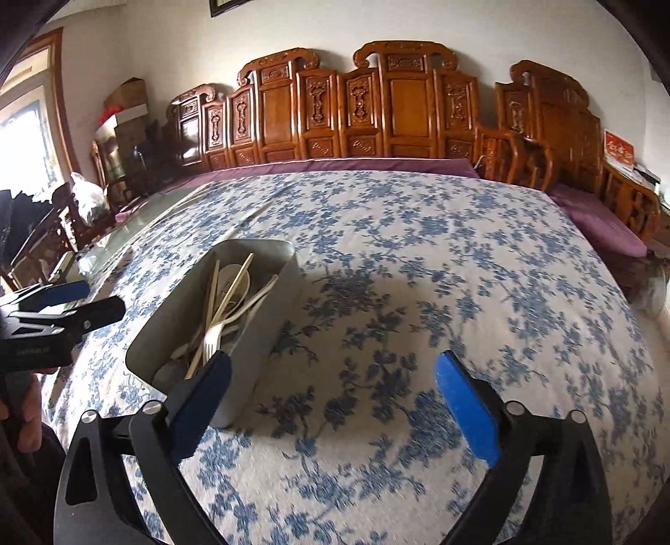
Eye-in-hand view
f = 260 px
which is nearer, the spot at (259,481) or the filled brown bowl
no filled brown bowl visible
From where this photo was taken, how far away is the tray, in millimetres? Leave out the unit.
232
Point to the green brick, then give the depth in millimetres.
no green brick in this image
